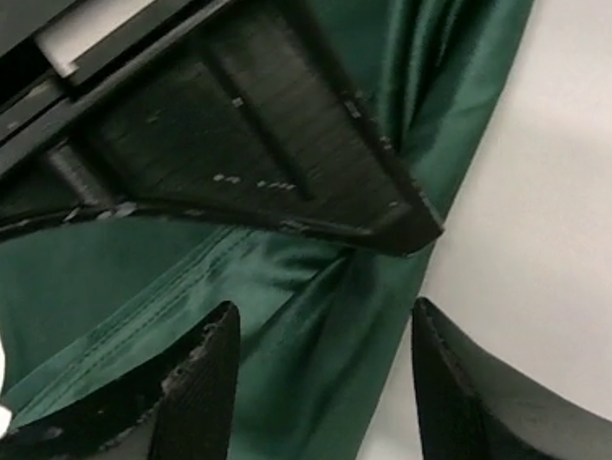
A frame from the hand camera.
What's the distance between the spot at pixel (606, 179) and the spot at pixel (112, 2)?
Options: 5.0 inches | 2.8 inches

5.0 inches

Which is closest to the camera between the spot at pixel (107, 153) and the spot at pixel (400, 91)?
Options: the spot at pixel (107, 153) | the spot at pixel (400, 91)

the spot at pixel (107, 153)

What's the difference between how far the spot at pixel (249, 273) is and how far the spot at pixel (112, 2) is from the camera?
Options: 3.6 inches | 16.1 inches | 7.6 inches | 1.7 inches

3.6 inches

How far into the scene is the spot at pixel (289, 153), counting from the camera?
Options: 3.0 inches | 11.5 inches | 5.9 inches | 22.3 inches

5.9 inches

